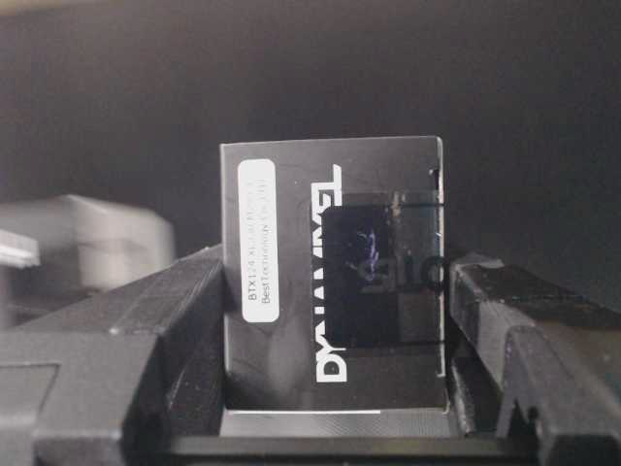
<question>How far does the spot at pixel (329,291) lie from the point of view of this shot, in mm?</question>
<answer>Roughly 132 mm</answer>
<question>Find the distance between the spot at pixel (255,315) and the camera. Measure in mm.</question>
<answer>Roughly 134 mm</answer>
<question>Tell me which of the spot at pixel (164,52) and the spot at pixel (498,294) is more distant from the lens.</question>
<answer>The spot at pixel (164,52)</answer>
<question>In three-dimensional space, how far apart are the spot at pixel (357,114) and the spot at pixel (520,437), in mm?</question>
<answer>Roughly 174 mm</answer>
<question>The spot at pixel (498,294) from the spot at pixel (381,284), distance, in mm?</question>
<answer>Roughly 31 mm</answer>
